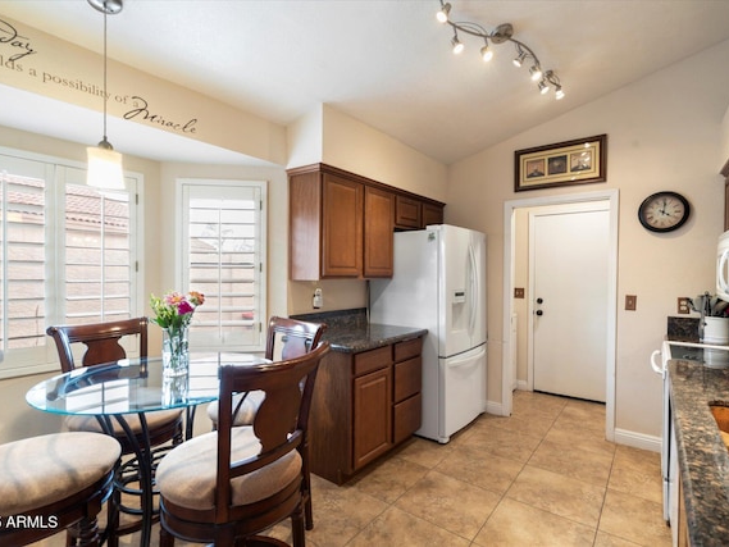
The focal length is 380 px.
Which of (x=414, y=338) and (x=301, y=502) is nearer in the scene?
(x=301, y=502)

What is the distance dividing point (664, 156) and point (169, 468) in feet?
12.3

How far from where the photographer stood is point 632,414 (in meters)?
2.98

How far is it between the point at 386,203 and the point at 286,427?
2.25 metres

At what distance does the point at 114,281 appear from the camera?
2.51m

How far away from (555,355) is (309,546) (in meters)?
3.37

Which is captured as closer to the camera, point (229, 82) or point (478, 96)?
point (229, 82)

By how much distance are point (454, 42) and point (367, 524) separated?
2.65 meters

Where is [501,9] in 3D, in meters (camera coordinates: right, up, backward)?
(0.74, 1.42, -2.00)

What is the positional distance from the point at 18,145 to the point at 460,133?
3.08 meters

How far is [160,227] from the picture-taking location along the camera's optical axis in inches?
108

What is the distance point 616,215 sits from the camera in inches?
119

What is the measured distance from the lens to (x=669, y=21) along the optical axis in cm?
230

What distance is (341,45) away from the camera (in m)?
2.12

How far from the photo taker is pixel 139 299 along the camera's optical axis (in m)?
2.61

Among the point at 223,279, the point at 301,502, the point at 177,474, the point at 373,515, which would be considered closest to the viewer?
the point at 177,474

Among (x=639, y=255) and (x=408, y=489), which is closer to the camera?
(x=408, y=489)

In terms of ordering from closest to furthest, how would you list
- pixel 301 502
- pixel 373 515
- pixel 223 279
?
pixel 301 502 → pixel 373 515 → pixel 223 279

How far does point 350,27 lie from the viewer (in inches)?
78.7

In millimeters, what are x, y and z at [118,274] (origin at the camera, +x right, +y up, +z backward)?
(-1622, -8, -2529)

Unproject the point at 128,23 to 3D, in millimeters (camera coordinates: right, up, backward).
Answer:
(-1092, 1160, -1776)

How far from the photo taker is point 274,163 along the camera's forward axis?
9.12 ft

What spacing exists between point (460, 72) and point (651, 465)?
10.1 ft
